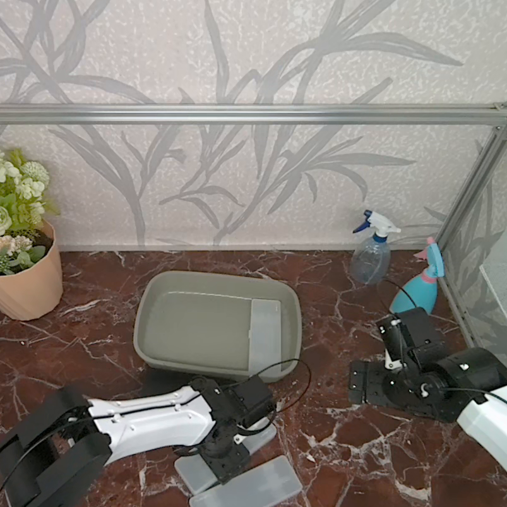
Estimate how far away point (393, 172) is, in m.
1.110
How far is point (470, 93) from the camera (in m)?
0.954
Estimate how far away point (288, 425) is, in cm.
92.6
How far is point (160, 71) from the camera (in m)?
0.920
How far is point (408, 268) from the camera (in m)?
1.194
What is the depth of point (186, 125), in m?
1.008
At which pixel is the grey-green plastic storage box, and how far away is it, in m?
(196, 322), 1.114 m
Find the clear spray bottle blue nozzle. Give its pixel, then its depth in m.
(370, 261), 1.167 m
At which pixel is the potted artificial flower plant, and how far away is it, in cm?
(14, 255), 95.8 cm
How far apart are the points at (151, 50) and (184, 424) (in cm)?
69.9
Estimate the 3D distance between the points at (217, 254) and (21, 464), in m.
0.832
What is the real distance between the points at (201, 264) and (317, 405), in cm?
45.8
